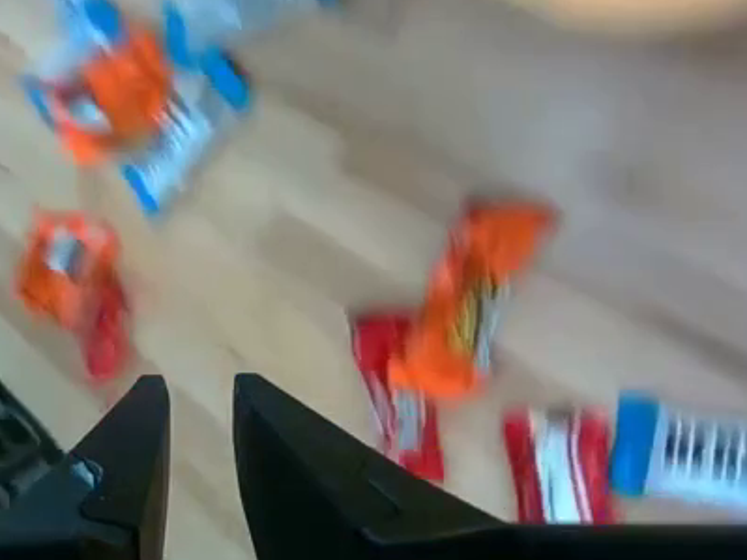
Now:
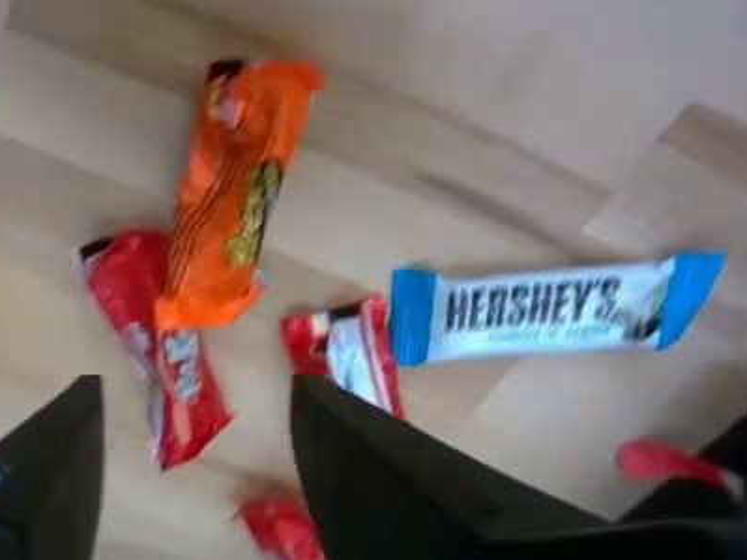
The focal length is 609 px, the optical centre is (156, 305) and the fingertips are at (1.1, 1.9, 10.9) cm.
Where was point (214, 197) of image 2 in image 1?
[449, 297]
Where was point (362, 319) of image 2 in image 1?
[570, 427]
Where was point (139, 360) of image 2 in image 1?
[373, 402]
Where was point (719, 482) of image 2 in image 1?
out of view
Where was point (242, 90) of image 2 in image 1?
[477, 223]
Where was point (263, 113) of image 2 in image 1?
[490, 240]
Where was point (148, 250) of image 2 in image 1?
[396, 327]
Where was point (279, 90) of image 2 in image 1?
[506, 226]
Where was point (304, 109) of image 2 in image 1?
[528, 240]
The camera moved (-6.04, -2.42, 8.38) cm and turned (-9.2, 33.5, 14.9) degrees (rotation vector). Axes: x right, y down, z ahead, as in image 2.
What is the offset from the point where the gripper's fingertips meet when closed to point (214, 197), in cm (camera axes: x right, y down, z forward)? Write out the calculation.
In image 1: (449, 297)
Lens distortion: small
With the camera's turn undone = (449, 297) rotated by (9.2, -33.5, -14.9) degrees = (54, 176)
Disparity in x = 54 − 214 = -160 px
Pixels from centre = 54 − 156 = -102 px
Depth = (focal length × move right − pixels from centre × move ahead) / disparity = (609 × (-6.04) − (-102) × 8.38) / (-160) = (-3678.36 − (-854.76)) / (-160) = -2823.6 / (-160) = 17.6 cm
Right of the camera = (x − centre x) × depth / focal length = (214 − 156) × 17.6 / 609 = 1.7 cm
Down from the camera = (y − centre y) × depth / focal length = (197 − 305) × 17.6 / 609 = -3.1 cm
Offset = (right, down, depth) − fingertips = (1.7, -3.1, 17.6) − (1.1, 1.9, 10.9) = (0.6, -5.0, 6.7) cm
Between the fingers? no
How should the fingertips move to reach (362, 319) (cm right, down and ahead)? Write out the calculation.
In image 1: (570, 427)
Lens distortion: small
With the camera's turn undone = (570, 427) rotated by (9.2, -33.5, -14.9) degrees = (167, 265)
Disparity in x = 167 − 362 = -195 px
Pixels from centre = 167 − 156 = 11 px
Depth = (focal length × move right − pixels from centre × move ahead) / disparity = (609 × (-6.04) − 11 × 8.38) / (-195) = (-3678.36 − 92.18) / (-195) = -3770.54 / (-195) = 19.3 cm
Right of the camera = (x − centre x) × depth / focal length = (362 − 156) × 19.3 / 609 = 6.5 cm
Down from the camera = (y − centre y) × depth / focal length = (319 − 305) × 19.3 / 609 = 0.4 cm
Offset = (right, down, depth) − fingertips = (6.5, 0.4, 19.3) − (1.1, 1.9, 10.9) = (5.4, -1.5, 8.4) cm
Between the fingers? no
